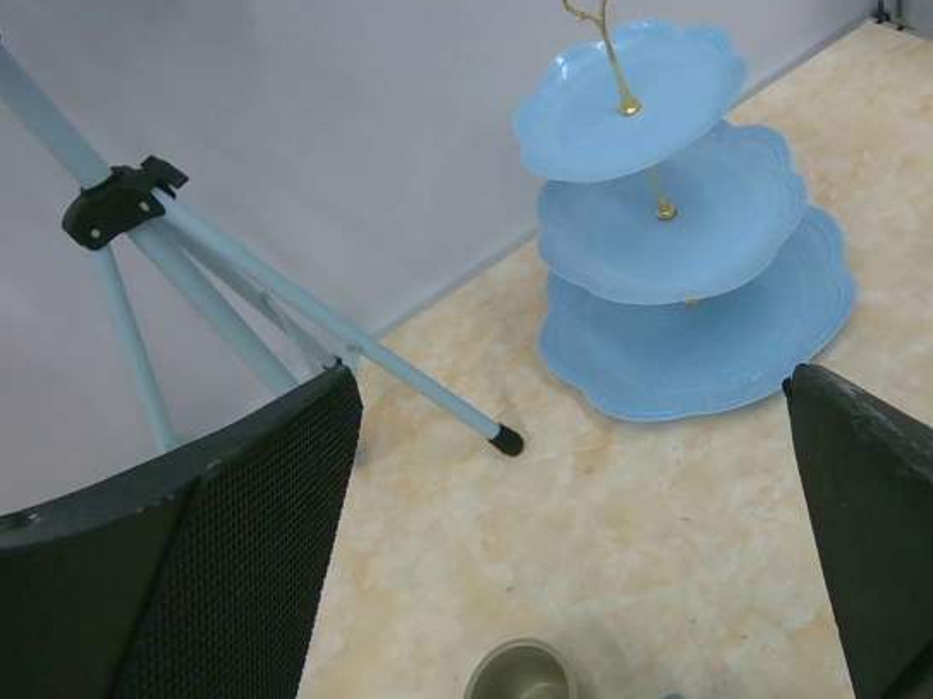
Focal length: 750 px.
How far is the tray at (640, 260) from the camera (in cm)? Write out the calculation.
True span: about 19.1 cm
Edges: (548, 268), (801, 179)
Span in the image = sqrt((801 - 548)^2 + (268 - 179)^2) = 268 px
Distance = focal length * true span / span in the image = 750 * 19.1 / 268 = 53.5 cm
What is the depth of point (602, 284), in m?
0.517
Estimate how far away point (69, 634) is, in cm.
6.3
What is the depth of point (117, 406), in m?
0.664
